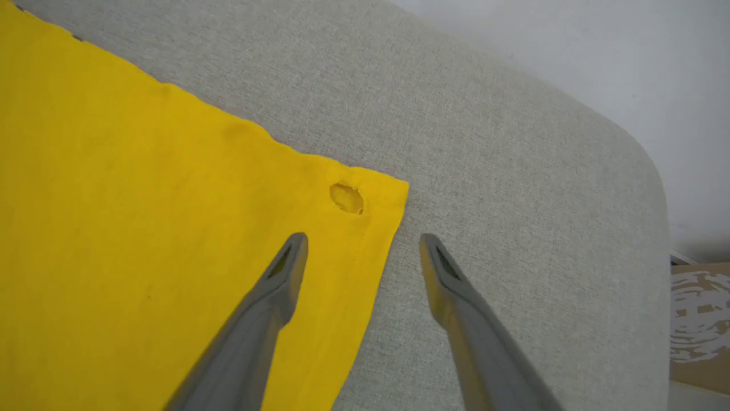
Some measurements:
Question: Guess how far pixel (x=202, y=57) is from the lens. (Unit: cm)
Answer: 16.1 centimeters

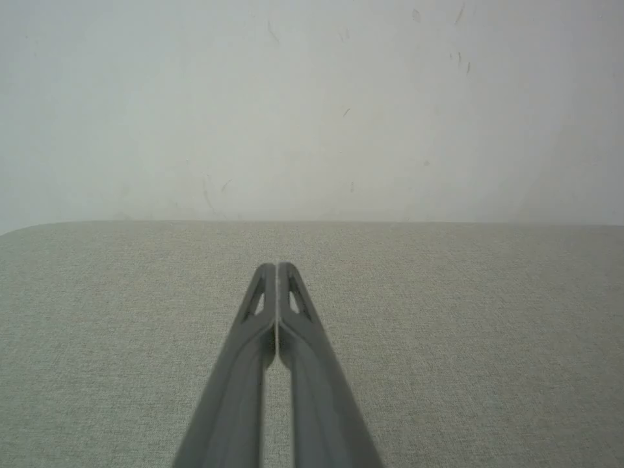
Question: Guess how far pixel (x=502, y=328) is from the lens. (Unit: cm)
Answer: 28.0 centimeters

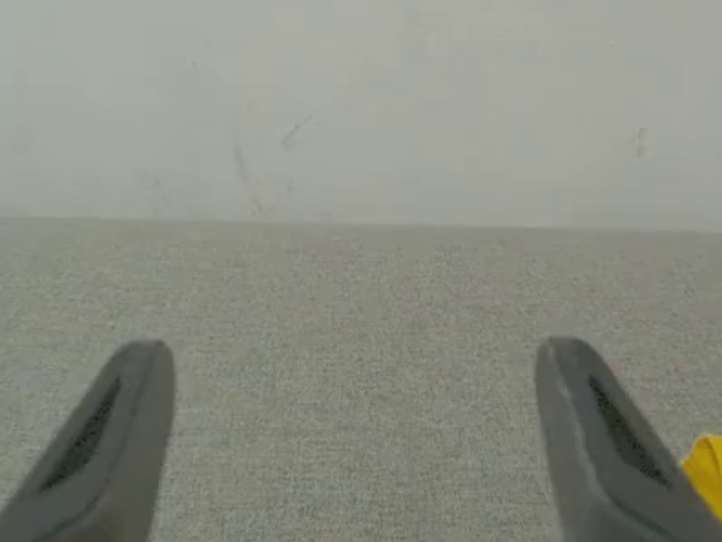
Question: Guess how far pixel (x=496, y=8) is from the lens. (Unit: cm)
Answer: 55.3 centimeters

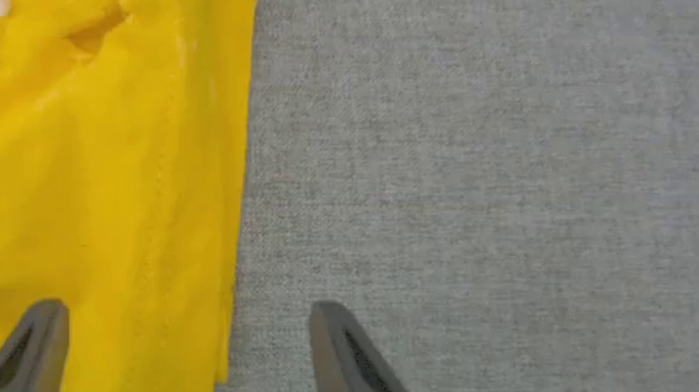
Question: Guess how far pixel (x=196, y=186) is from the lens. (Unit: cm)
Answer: 13.5 centimeters

